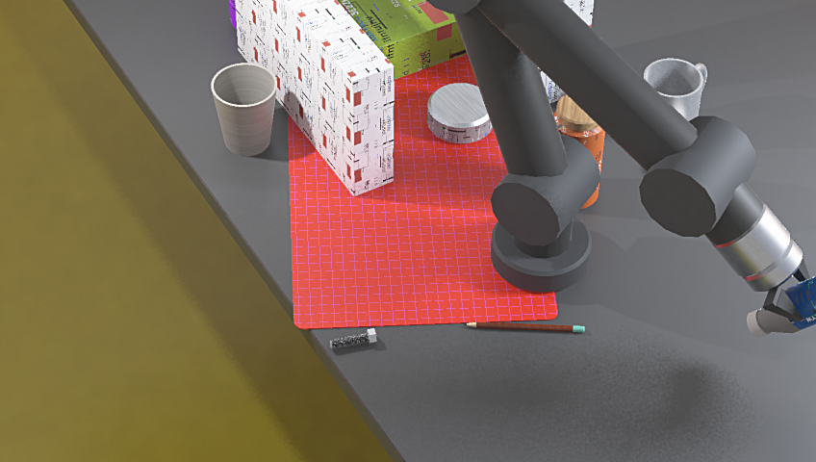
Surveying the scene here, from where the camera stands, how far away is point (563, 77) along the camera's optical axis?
7.100 feet

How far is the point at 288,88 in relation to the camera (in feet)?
8.456

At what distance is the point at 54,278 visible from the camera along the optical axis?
3.472m

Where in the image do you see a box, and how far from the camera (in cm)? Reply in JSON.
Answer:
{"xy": [326, 83], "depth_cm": 245.0}

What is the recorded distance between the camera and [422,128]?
259.6 centimetres

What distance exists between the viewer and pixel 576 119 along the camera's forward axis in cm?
239.5

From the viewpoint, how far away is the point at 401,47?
2.628 metres

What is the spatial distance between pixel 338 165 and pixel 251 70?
164mm

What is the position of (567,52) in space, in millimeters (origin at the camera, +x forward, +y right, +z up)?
(2153, 169, 189)

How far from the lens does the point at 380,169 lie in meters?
2.500

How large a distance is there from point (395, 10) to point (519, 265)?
457 millimetres

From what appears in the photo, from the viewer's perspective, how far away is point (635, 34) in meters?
2.736

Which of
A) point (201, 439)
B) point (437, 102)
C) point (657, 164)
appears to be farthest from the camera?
point (201, 439)

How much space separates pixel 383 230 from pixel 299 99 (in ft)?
0.705

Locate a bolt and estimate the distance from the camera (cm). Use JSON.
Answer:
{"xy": [355, 339], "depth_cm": 233.0}

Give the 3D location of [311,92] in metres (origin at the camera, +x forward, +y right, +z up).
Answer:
(2.509, -0.119, 0.170)

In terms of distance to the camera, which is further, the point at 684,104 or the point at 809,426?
the point at 684,104

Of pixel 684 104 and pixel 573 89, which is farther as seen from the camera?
pixel 684 104

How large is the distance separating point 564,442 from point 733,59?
70.2 cm
